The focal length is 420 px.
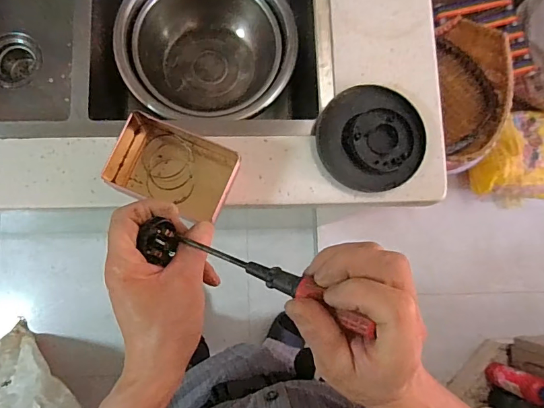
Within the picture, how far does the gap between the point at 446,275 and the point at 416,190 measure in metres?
0.907

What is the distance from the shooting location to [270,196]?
0.593m

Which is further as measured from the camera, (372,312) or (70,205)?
(70,205)

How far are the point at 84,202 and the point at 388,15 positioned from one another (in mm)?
523

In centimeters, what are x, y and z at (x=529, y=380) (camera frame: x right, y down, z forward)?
(65.7, 45.2, 113.1)

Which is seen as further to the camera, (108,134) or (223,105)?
(223,105)

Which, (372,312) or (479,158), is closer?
(372,312)

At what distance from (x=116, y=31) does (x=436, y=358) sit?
127.6 cm

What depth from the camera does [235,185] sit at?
1.925 feet

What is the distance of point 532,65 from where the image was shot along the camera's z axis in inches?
48.38

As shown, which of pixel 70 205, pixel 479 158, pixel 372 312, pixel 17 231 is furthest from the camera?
pixel 17 231

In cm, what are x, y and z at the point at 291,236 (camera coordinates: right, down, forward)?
(5.7, 10.6, 138.6)

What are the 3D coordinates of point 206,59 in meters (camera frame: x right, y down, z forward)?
(-0.129, -0.278, 0.794)

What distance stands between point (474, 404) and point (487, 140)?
0.796 m

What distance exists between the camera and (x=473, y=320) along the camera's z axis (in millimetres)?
1400

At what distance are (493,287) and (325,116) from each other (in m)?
1.121

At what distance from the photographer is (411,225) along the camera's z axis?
1.371 meters

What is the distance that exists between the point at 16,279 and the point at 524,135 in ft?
5.350

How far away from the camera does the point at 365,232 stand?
134.7 cm

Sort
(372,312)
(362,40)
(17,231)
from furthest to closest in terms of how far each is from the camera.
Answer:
1. (17,231)
2. (362,40)
3. (372,312)

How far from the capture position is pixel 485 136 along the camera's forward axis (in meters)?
0.953

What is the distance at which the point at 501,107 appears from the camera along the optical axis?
3.054 ft

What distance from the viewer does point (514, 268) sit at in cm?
143.9
